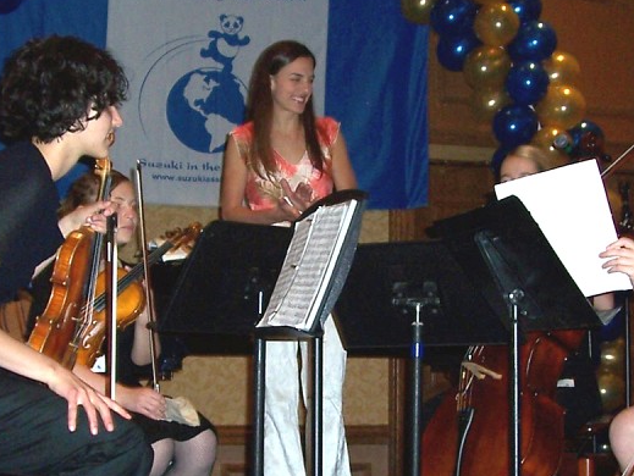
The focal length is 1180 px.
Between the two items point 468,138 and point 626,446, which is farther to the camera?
point 468,138

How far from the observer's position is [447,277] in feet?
8.70

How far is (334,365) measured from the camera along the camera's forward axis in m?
3.74

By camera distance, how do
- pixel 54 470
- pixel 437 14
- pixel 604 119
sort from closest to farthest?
pixel 54 470, pixel 437 14, pixel 604 119

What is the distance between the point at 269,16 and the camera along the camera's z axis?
6.07m

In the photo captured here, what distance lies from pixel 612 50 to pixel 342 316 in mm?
4341

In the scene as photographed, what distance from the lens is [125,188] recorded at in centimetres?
343

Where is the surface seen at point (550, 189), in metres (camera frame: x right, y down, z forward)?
(0.47, -0.10, 2.39)

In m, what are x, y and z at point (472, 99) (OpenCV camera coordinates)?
(0.75, -0.67, 5.73)

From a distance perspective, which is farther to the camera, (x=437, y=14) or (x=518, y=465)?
(x=437, y=14)

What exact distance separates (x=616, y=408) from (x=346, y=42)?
2304mm

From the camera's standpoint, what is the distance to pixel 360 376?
621 cm

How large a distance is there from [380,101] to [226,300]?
348 centimetres

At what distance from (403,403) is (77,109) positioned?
3.96 meters

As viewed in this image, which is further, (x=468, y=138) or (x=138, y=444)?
(x=468, y=138)

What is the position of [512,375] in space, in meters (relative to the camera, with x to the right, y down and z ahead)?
(0.41, 0.29, 2.46)

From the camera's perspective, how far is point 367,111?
19.9ft

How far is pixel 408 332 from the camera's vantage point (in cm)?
273

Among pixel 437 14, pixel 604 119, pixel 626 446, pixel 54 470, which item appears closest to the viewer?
pixel 54 470

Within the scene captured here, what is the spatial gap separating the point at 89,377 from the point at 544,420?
3.82 feet

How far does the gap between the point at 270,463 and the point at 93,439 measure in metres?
1.61

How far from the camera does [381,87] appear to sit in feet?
19.9

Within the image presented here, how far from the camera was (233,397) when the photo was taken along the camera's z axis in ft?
19.8
